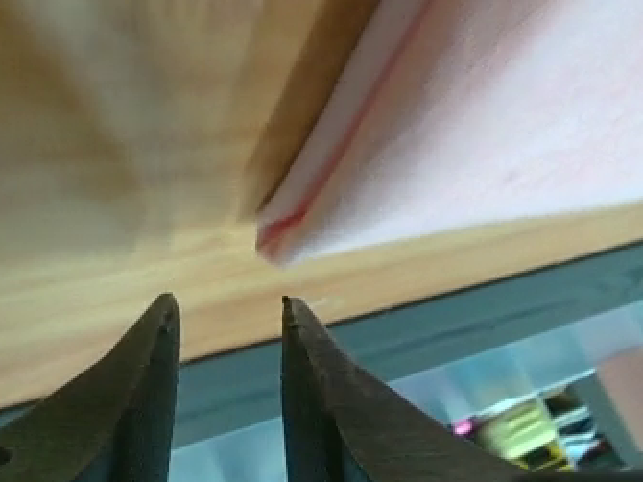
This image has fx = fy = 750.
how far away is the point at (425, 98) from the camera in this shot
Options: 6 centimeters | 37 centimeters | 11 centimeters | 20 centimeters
11 centimeters

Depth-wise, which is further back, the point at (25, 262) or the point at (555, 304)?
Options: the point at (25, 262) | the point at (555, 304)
the point at (555, 304)

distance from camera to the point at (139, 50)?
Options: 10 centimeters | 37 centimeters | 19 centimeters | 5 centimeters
10 centimeters

